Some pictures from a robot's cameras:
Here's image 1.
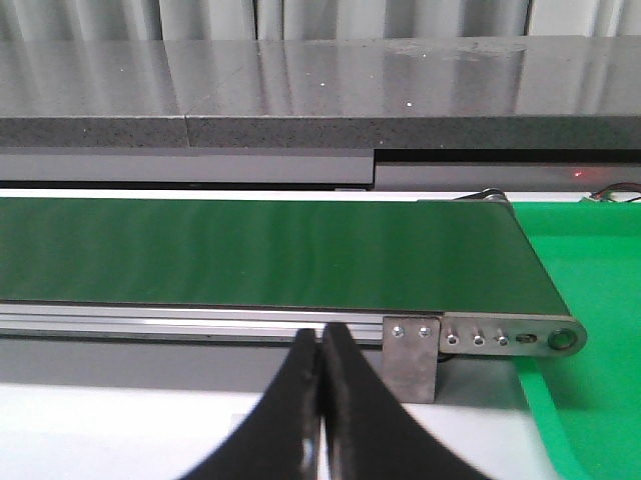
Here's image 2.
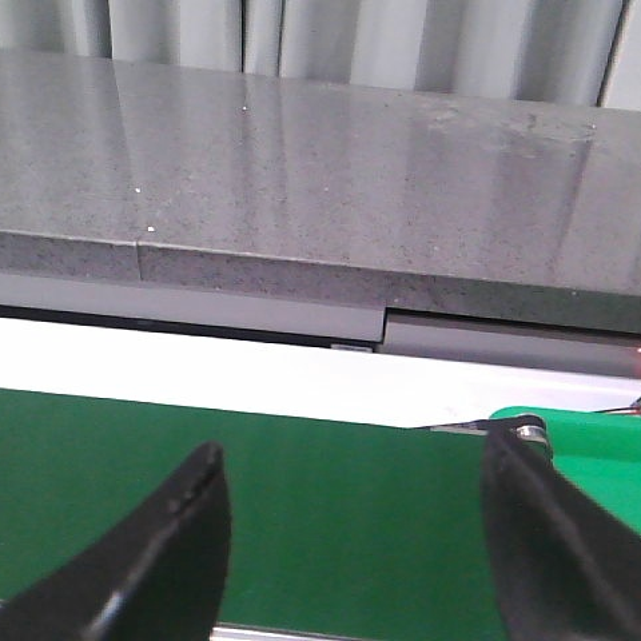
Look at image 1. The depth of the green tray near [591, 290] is 41 cm.
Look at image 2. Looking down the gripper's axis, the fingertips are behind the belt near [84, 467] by 23 cm.
